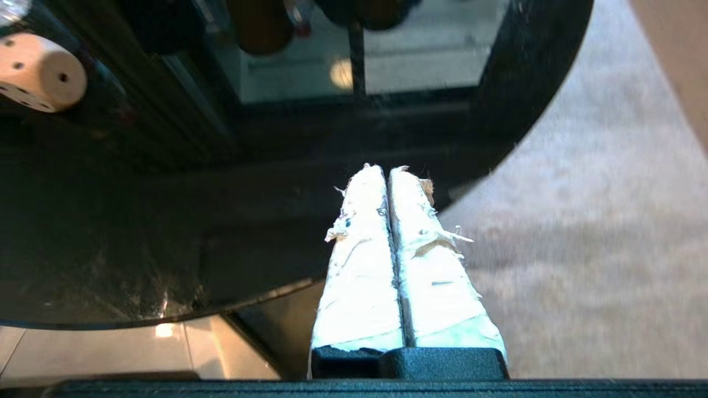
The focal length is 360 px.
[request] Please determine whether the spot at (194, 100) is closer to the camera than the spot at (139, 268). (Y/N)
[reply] N
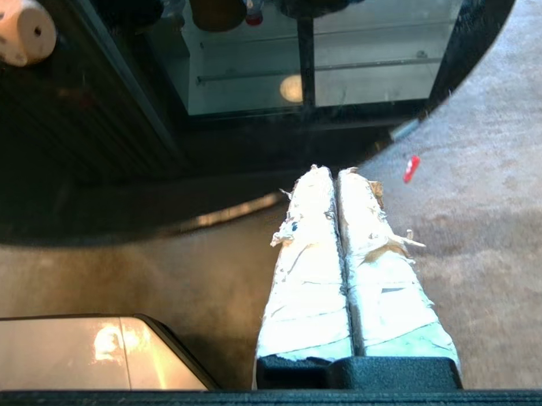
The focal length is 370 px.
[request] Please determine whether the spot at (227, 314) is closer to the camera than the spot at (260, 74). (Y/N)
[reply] N
